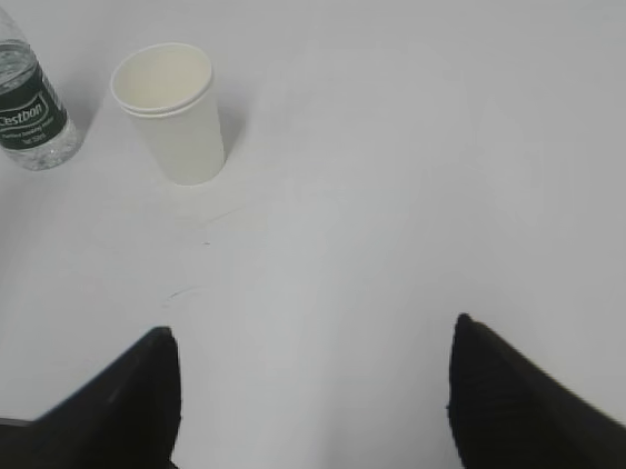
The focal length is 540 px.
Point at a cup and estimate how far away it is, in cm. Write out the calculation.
Pixel: (162, 83)
Endpoints: (143, 49), (220, 167)
Span in the image = sqrt((220 - 143)**2 + (167 - 49)**2) = 141 px
True span ~ 10.2 cm
Depth = focal length * true span / span in the image = 540 * 10.2 / 141 = 39.1 cm
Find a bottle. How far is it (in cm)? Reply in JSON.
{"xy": [7, 88], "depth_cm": 39.5}
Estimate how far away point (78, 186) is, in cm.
45.2
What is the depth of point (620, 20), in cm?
53.5
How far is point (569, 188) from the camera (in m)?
0.420
